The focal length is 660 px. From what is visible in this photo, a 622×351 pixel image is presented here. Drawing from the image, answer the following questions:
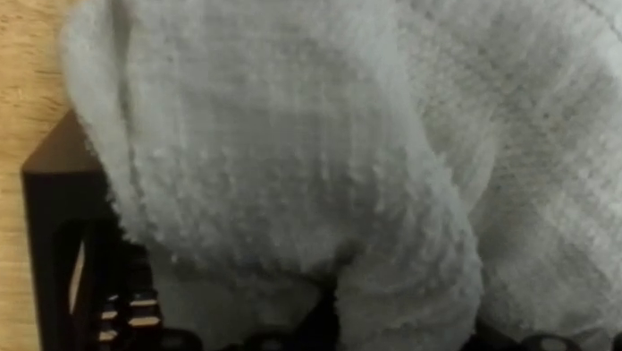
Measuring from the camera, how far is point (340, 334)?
0.422 feet

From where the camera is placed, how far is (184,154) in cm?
12.4

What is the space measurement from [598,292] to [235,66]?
0.087 meters

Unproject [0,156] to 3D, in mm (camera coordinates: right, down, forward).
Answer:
(-121, -8, 248)

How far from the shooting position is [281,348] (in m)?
0.117

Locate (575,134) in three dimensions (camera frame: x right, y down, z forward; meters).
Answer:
(0.054, -0.008, 0.141)

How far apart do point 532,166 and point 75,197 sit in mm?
95

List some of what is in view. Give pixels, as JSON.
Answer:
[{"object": "towel", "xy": [297, 115]}]

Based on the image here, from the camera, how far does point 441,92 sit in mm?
142

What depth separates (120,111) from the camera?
0.412ft

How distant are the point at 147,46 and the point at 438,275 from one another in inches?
2.80

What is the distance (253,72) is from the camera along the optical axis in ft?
0.413

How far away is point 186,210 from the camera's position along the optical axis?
12.4 centimetres

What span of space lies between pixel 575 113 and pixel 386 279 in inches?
2.05

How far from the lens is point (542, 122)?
0.142 m
